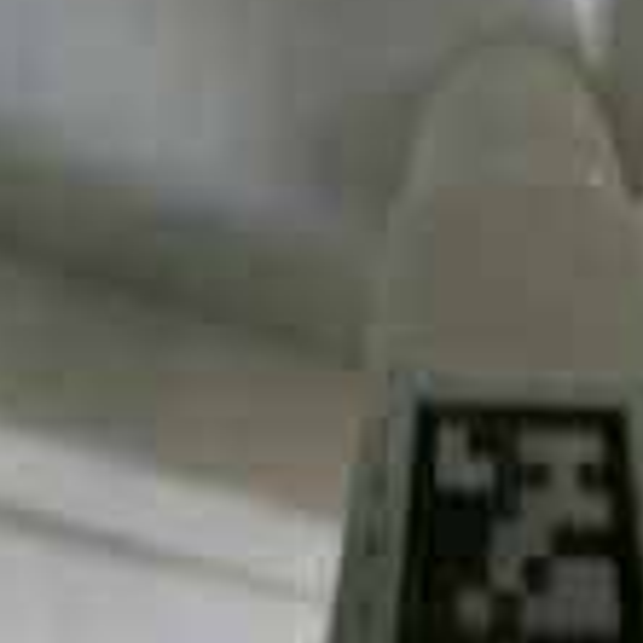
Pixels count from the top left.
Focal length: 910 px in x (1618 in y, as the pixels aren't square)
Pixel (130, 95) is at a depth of 14 cm.
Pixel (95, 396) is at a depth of 13 cm.
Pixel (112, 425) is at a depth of 13 cm.
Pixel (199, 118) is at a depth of 14 cm.
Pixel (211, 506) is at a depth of 13 cm.
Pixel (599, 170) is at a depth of 10 cm.
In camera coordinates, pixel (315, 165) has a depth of 14 cm.
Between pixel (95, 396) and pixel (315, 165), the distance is 4 cm.
